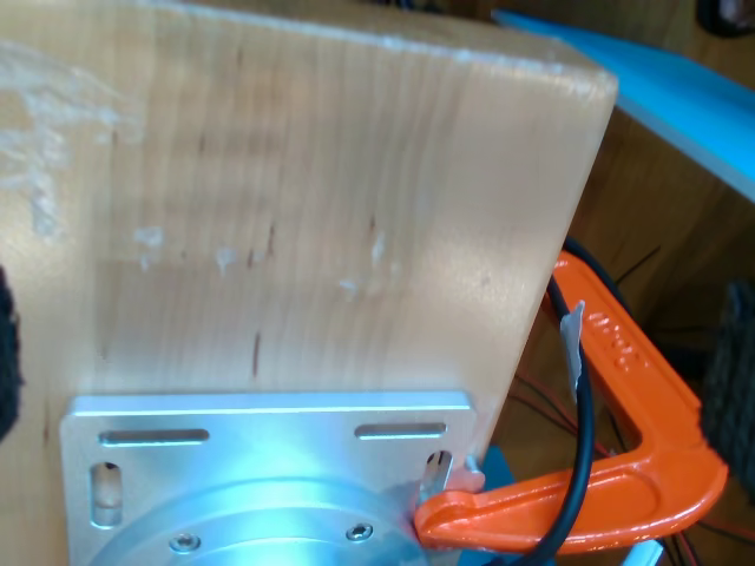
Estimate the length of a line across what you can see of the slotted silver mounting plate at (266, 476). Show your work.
Actual span ≈ 13.1 cm
Edge pixels: (64, 482), (480, 477)
Apparent span = √((480 − 64)² + (482 − 477)²) = 416 px
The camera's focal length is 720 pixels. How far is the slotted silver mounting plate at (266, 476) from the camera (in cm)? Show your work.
Distance = focal length × actual span ÷ apparent span = 720 × 13.1 ÷ 416 = 22.7 cm
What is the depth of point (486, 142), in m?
0.189
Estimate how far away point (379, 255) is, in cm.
19.9
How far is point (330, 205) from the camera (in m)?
0.189
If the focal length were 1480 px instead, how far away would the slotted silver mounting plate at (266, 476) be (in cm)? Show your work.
Distance = focal length × actual span ÷ apparent span = 1480 × 13.1 ÷ 416 = 46.6 cm
